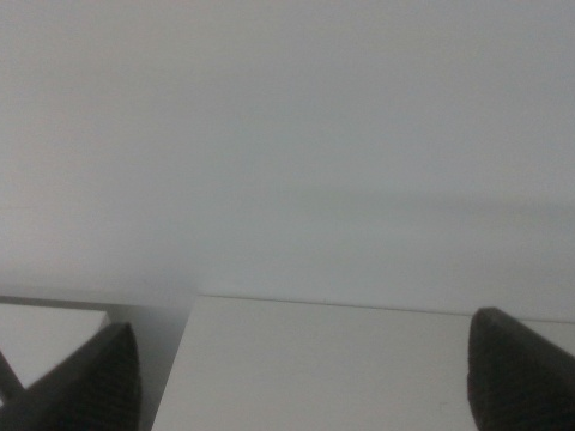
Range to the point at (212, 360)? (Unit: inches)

Roughly 24.1 inches

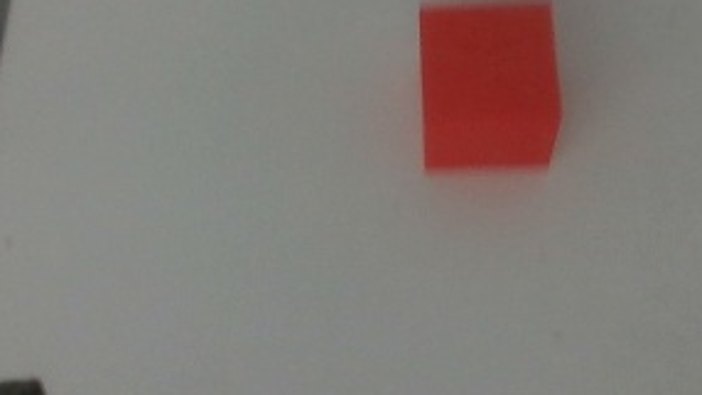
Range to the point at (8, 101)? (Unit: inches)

Roughly 19.1 inches

